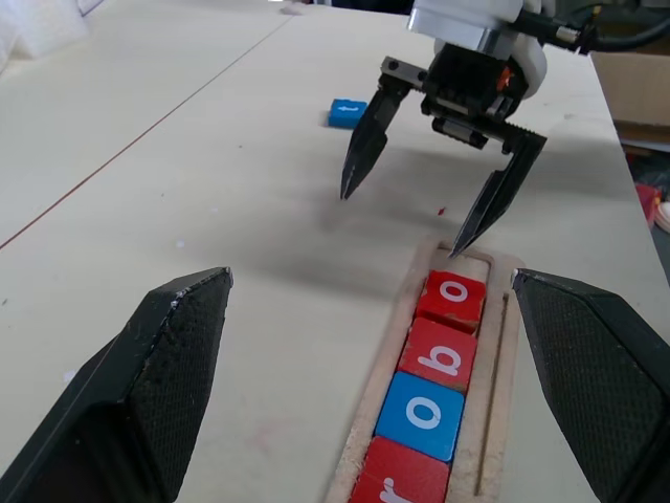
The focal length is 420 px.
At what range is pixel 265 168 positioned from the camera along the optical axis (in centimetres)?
29.2

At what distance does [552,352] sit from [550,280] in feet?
0.050

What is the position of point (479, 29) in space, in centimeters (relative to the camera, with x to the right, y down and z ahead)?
(5.8, -9.1, 16.2)

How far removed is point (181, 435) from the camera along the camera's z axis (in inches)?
2.82

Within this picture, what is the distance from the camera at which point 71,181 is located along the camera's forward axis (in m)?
0.275

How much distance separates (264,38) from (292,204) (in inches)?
12.92

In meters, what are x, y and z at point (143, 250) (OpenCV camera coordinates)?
(-0.106, -0.003, 0.230)

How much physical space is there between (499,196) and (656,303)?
105 millimetres

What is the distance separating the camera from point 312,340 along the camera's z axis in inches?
7.64

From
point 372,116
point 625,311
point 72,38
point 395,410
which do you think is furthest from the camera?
point 72,38

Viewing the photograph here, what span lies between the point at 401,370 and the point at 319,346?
0.039m

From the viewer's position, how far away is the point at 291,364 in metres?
0.184

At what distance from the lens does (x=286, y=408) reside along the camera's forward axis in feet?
0.558

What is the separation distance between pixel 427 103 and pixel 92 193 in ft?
0.716

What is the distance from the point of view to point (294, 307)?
20.7cm

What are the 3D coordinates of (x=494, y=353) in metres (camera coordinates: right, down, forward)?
(0.074, 0.045, 0.190)

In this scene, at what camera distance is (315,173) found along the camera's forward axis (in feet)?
0.950

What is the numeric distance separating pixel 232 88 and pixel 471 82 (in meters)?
0.258

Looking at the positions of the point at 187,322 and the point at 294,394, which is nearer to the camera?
the point at 187,322

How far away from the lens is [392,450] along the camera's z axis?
15.5 centimetres

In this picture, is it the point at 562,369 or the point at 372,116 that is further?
the point at 372,116

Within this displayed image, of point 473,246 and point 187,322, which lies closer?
point 187,322

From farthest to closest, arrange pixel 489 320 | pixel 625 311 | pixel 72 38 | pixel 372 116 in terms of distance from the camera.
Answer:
pixel 72 38 → pixel 372 116 → pixel 489 320 → pixel 625 311
